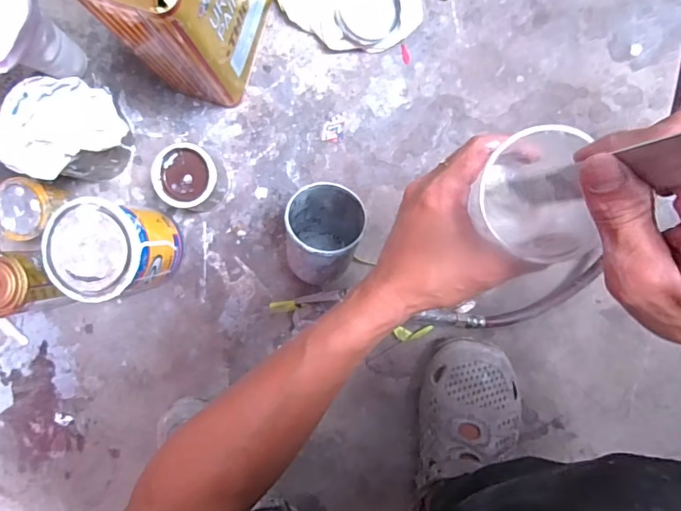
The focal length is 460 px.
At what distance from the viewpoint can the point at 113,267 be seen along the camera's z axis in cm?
45.3

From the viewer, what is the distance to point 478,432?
1.771ft

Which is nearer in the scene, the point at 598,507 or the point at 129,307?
the point at 598,507

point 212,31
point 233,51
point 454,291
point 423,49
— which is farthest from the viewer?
point 423,49

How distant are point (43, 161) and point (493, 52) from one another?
1.708ft

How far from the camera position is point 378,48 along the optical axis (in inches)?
22.44

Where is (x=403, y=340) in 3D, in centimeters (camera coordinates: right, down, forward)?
(7.4, 10.6, 58.3)

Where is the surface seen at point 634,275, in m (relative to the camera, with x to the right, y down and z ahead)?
(0.127, 0.009, 0.219)

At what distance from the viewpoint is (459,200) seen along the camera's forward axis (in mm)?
300

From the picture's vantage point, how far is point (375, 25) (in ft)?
1.828

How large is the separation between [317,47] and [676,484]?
53.6cm

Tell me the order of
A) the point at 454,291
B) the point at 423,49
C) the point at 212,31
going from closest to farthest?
the point at 454,291 → the point at 212,31 → the point at 423,49

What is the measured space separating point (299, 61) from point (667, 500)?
540 mm

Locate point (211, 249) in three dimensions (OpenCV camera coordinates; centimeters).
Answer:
(-17.0, -0.7, 58.5)

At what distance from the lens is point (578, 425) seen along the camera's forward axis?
0.591m

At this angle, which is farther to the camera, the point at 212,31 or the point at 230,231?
the point at 230,231

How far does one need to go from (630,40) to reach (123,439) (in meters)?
0.800

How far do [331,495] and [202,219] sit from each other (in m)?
0.395

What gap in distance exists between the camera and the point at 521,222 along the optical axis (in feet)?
1.064

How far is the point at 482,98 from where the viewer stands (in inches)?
22.69

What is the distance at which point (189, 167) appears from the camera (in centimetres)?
51.7

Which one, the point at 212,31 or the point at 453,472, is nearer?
the point at 212,31

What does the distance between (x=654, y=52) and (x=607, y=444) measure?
461 mm
